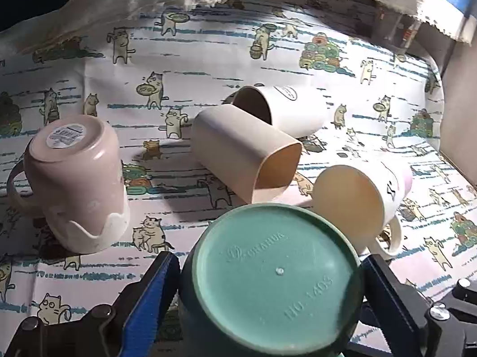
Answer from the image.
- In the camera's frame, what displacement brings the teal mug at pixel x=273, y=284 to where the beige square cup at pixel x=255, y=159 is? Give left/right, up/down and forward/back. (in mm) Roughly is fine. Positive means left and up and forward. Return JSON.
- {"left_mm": 13, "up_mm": 59, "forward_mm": 138}
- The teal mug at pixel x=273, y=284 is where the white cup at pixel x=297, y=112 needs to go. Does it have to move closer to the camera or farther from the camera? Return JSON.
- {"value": "closer"}
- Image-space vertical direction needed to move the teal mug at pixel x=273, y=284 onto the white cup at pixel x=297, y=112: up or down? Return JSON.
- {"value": "up"}
